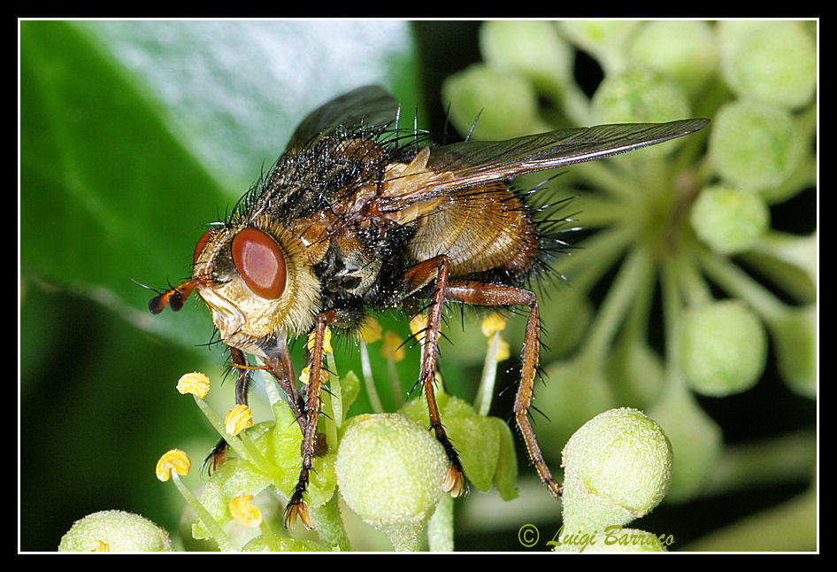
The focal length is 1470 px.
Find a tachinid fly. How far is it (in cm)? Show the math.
Location: (383, 245)
Opposite edges: (153, 312), (706, 121)
Apparent span = sqrt((706 - 153)^2 + (312 - 121)^2) = 585 px
Physical span ≈ 1.6 cm
Depth = focal length * physical span / apparent span = 1470 * 1.6 / 585 = 4.0 cm
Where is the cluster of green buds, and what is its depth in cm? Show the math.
Location: (666, 215)
Opposite edges: (634, 24), (709, 477)
Apparent span = sqrt((709 - 634)^2 + (477 - 24)^2) = 459 px
Physical span ≈ 1.4 cm
Depth = focal length * physical span / apparent span = 1470 * 1.4 / 459 = 4.5 cm
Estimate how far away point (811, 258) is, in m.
0.042
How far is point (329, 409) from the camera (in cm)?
3.7
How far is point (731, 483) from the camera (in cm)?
4.4
